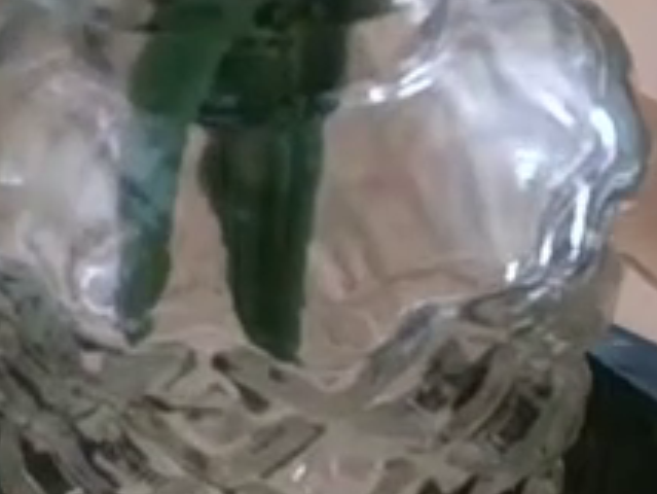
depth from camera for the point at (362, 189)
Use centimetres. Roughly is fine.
7cm

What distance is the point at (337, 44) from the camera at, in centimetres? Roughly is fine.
7cm

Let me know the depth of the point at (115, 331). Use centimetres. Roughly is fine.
7cm

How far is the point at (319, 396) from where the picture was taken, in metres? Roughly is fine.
0.07m

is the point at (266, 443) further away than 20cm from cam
nope

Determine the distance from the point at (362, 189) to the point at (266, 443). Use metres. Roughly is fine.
0.02m

